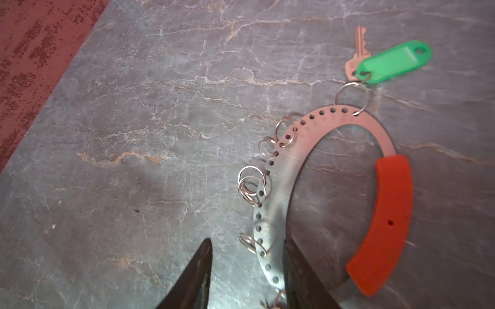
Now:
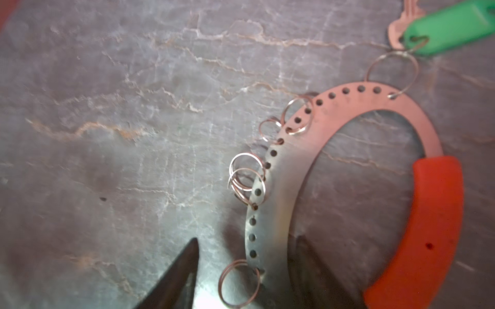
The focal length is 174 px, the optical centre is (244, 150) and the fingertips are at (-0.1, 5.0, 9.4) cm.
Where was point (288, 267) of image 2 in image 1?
[285, 252]
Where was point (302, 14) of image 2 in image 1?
[282, 61]
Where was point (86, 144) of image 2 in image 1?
[123, 168]
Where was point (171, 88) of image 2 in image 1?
[187, 122]
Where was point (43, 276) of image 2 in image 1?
[90, 277]
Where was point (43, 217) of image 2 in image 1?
[90, 228]
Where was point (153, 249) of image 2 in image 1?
[176, 247]
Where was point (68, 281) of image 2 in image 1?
[110, 278]
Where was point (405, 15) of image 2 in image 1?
[356, 55]
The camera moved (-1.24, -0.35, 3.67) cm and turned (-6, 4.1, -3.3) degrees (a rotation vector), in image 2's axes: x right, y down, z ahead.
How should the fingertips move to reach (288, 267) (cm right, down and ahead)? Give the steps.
Match in image 1: (285, 252)
Lens distortion: small
Without the rotation = (285, 252) rotated by (6, -4.1, 3.3) degrees = (265, 229)
Disparity in y = 229 - 267 = -38 px
Pixels from centre = 229 - 150 = 79 px
Depth = (focal length · move down - pixels from centre · move ahead) / disparity = (174 · (-0.35) - 79 · 3.67) / (-38) = (-60.9 - 289.93) / (-38) = -350.83 / (-38) = 9.2 cm
Right of the camera ≈ 2.3 cm
Down from the camera ≈ 5.8 cm
From the fingertips = (right, down, depth) - fingertips = (2.3, 5.8, 9.2) - (-0.1, 5.0, 9.4) = (2.4, 0.8, -0.2) cm
Between the fingers? maybe
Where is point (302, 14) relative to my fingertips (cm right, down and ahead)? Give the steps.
Match in image 1: (282, 61)
Lens distortion: small
Without the rotation = (282, 61) rotated by (6, -4.1, 3.3) degrees = (277, 40)
Disparity in y = 40 - 14 = 26 px
Pixels from centre = 40 - 150 = -110 px
Depth = (focal length · move down - pixels from centre · move ahead) / disparity = (174 · (-0.35) - (-110) · 3.67) / 26 = (-60.9 - (-403.7)) / 26 = 342.8 / 26 = 13.2 cm
Right of the camera ≈ 4.4 cm
Down from the camera ≈ -9.6 cm
From the fingertips = (right, down, depth) - fingertips = (4.4, -9.6, 13.2) - (-0.1, 5.0, 9.4) = (4.5, -14.6, 3.8) cm
Between the fingers? no
